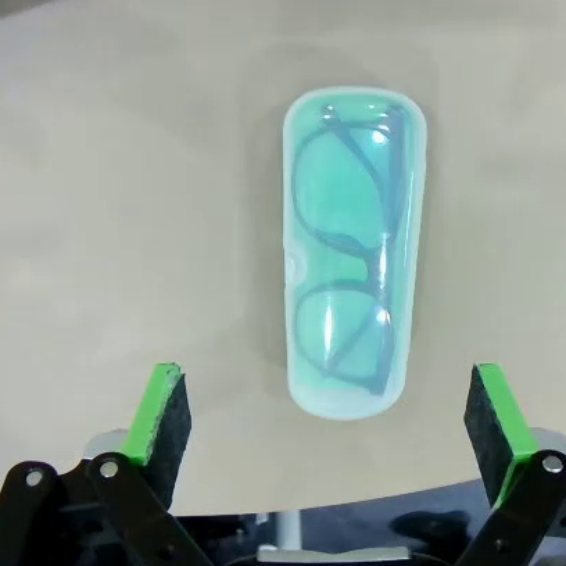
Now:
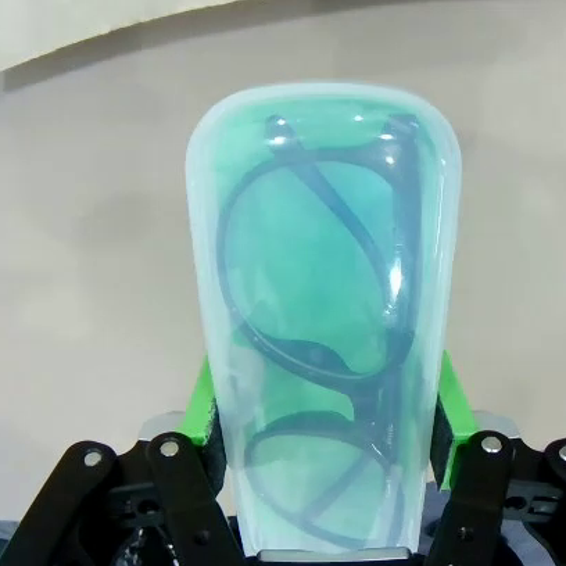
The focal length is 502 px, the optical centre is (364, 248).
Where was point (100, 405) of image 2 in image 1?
[41, 386]
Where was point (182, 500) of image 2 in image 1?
on the gripper
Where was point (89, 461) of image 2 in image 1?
on the gripper
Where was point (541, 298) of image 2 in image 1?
[535, 296]
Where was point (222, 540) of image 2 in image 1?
on the gripper
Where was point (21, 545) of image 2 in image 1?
on the gripper
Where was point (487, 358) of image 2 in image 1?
[470, 359]
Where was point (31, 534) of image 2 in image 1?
on the gripper
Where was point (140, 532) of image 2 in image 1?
on the gripper
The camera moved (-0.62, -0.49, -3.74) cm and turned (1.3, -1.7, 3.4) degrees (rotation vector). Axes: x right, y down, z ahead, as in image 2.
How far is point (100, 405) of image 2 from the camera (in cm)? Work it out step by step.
Match in image 1: (41, 386)
Lens distortion: too large to triangulate
Depth: about 30.0 cm
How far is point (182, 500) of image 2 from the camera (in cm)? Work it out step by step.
Match in image 1: it moves with the camera, so can't triangulate
Depth: about 8.1 cm
